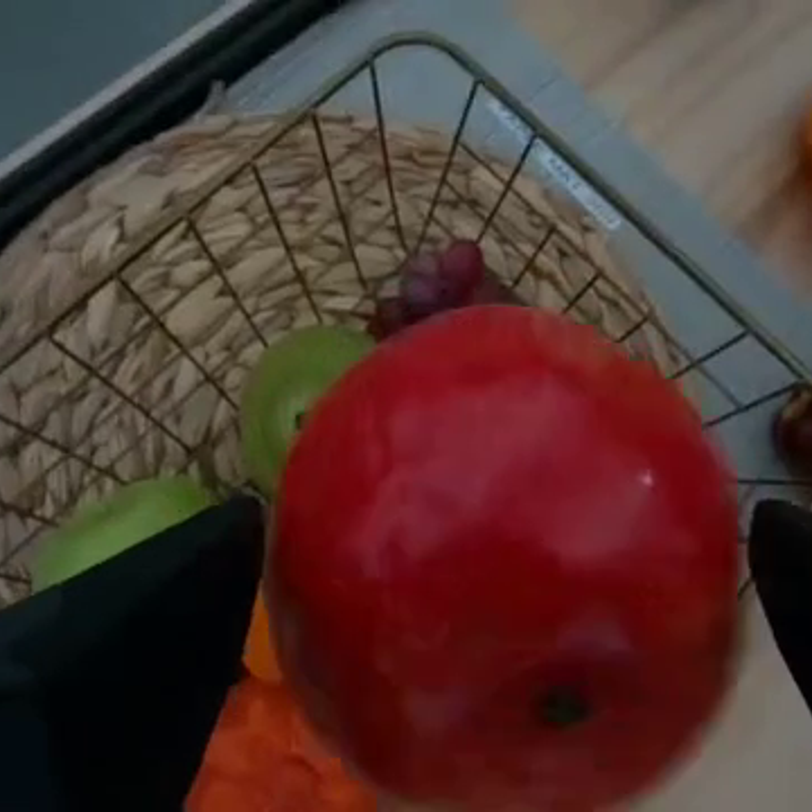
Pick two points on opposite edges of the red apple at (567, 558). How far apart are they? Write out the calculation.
Actual span ≈ 6.3 cm
Edge pixels: (269, 558), (736, 558)
Span in the image = 736 - 269 = 467 px
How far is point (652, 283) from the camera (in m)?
0.401
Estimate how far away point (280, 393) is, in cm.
27.6
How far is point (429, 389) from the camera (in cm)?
9.4
